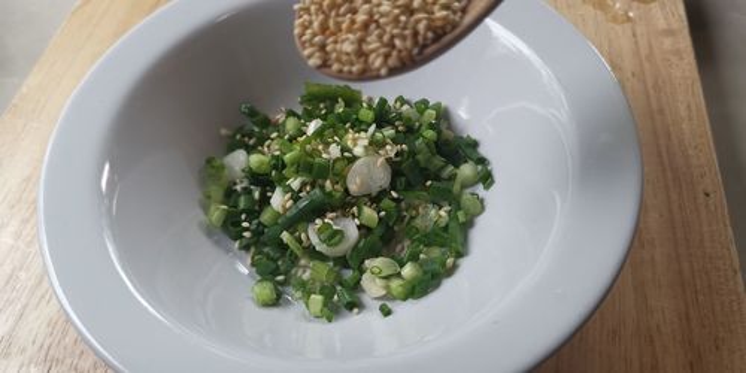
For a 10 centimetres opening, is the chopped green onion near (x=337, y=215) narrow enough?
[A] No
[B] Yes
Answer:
B
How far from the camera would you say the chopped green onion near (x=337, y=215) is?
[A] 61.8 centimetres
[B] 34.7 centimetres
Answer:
B
